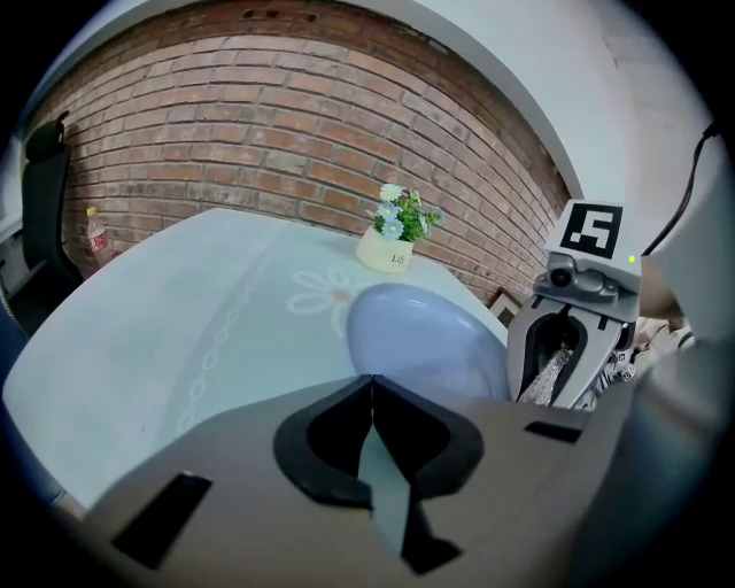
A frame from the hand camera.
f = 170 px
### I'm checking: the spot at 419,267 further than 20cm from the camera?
Yes.

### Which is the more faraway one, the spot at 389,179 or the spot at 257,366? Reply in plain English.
The spot at 389,179 lies farther out.

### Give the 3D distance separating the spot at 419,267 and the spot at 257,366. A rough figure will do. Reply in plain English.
About 47cm apart.

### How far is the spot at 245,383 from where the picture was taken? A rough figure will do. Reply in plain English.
The camera is 11cm from the spot at 245,383.

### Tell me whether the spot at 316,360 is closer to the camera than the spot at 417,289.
Yes.

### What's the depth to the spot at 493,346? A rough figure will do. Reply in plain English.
About 22cm.

